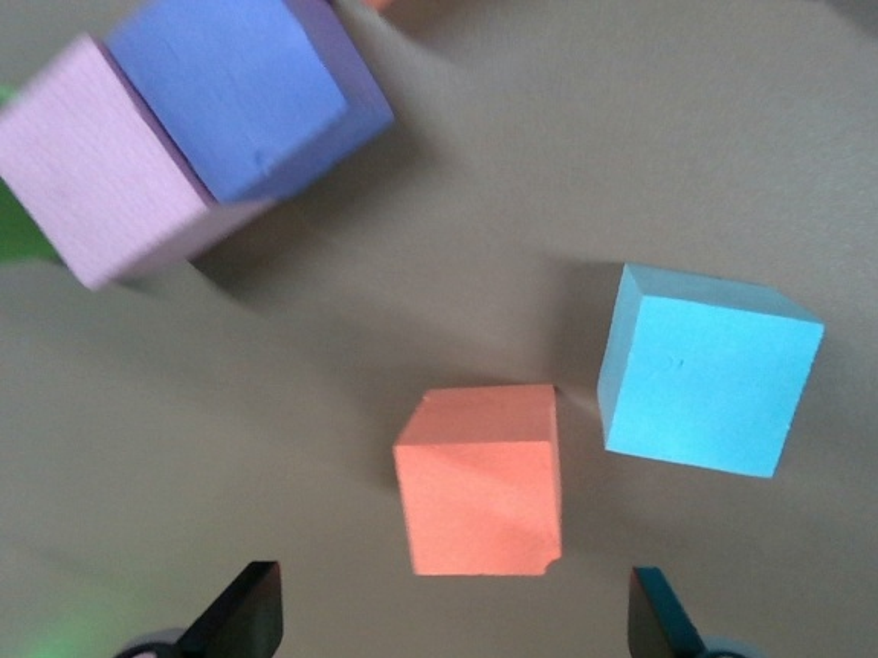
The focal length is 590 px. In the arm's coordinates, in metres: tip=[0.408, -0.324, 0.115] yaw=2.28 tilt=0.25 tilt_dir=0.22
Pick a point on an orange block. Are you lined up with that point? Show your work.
Orange block: pixel (478, 481)
Spot straight below the gripper: (485, 487)
Offset right in the picture: about -0.003 m
Offset up in the picture: about 0.003 m
Picture right, in the arm's axes = (cos(yaw), sin(yaw)) = (cos(2.28), sin(2.28)) = (-0.651, 0.759)
Picture up, in the arm's axes = (-sin(yaw), cos(yaw)) = (-0.759, -0.651)
Move = offset right * picture right + offset up * picture up = -0.003 * (-0.651, 0.759) + 0.003 * (-0.759, -0.651) = (0.000, -0.004) m
New position = tip + move = (0.408, -0.324) + (0.000, -0.004) = (0.408, -0.328) m
Length of the move = sqrt(0.000^2 + (-0.004)^2) = 0.004 m
Lined up (within 0.02 m)? 0.004 < 0.02, so yes
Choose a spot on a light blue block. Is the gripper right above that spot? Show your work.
Light blue block: pixel (707, 373)
Spot straight below the gripper: (485, 487)
Offset right in the picture: about 0.077 m
Offset up in the picture: about 0.046 m
Picture right, in the arm's axes = (cos(yaw), sin(yaw)) = (cos(2.28), sin(2.28)) = (-0.651, 0.759)
Picture up, in the arm's axes = (-sin(yaw), cos(yaw)) = (-0.759, -0.651)
Move = offset right * picture right + offset up * picture up = 0.077 * (-0.651, 0.759) + 0.046 * (-0.759, -0.651) = (-0.085, 0.028) m
New position = tip + move = (0.408, -0.324) + (-0.085, 0.028) = (0.323, -0.296) m
Length of the move = sqrt((-0.085)^2 + 0.028^2) = 0.089 m
Lined up (within 0.02 m)? 0.089 >= 0.02, so no
